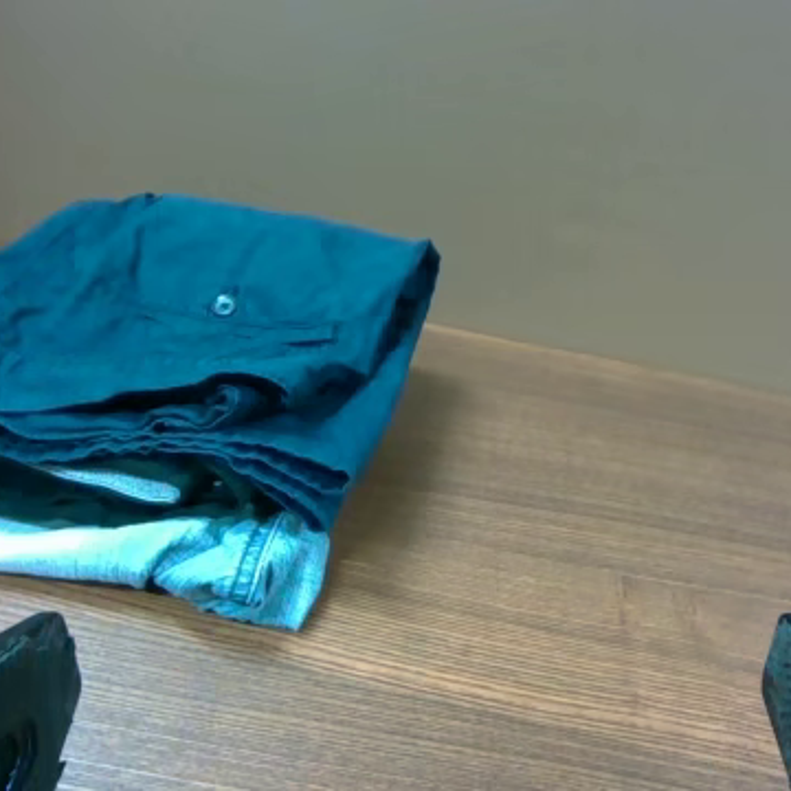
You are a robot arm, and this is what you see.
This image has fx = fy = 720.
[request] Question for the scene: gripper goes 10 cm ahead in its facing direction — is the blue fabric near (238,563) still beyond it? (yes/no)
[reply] Yes.
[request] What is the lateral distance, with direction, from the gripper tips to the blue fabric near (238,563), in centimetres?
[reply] 7.8 cm to the left.
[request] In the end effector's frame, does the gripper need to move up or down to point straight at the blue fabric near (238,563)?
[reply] Down.
